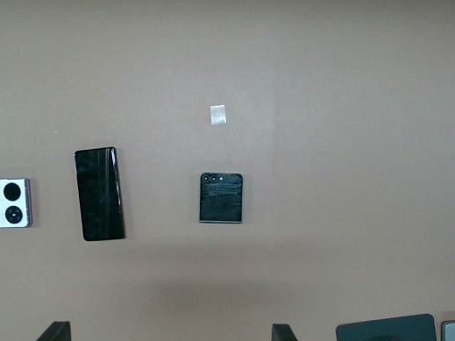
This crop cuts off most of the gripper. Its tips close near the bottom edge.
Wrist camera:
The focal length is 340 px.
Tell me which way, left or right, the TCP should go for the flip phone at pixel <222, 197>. right
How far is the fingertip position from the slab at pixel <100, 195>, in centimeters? 44.4 centimeters
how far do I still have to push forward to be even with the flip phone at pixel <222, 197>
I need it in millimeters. 407 millimeters
